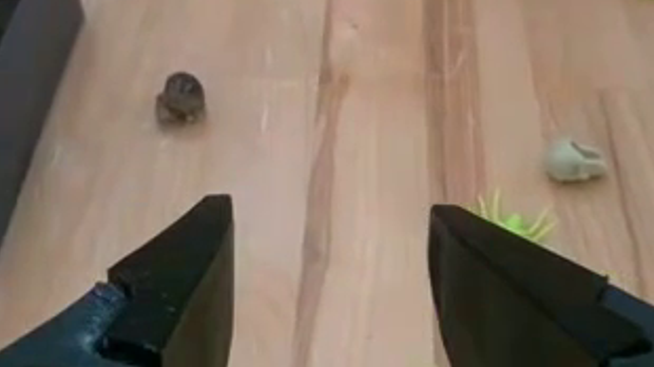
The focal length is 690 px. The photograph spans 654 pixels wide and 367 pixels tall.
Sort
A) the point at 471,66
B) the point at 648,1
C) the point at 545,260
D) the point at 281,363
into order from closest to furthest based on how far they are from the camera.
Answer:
the point at 545,260, the point at 281,363, the point at 471,66, the point at 648,1

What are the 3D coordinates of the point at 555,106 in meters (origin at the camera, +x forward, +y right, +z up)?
(0.298, 0.096, 0.033)

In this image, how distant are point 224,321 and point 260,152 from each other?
0.639 ft

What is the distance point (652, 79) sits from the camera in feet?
1.00

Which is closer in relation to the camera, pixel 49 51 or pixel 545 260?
pixel 545 260

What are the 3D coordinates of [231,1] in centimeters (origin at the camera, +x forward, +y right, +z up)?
(34.4, -5.0, 9.4)

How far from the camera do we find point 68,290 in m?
0.25

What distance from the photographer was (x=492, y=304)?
0.272ft

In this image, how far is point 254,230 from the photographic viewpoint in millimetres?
267

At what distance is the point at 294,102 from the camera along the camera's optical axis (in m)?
0.30

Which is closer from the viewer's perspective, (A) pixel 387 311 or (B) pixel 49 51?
(A) pixel 387 311

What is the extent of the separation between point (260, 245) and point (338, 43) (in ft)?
0.37

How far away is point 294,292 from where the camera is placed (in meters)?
0.25

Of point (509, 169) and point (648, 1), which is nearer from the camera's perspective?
point (509, 169)

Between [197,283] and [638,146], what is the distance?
0.828ft

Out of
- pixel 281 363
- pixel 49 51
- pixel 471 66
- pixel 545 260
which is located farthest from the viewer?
pixel 471 66

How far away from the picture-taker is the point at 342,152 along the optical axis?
0.941 ft

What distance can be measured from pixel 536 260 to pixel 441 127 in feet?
0.71

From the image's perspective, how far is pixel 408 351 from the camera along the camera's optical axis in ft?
0.79

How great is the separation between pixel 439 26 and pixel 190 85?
0.12 m

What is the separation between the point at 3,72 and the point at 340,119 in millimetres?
139

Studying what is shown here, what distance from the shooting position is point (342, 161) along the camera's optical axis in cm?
28.5

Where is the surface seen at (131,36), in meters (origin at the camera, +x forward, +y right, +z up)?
(0.331, -0.098, 0.074)
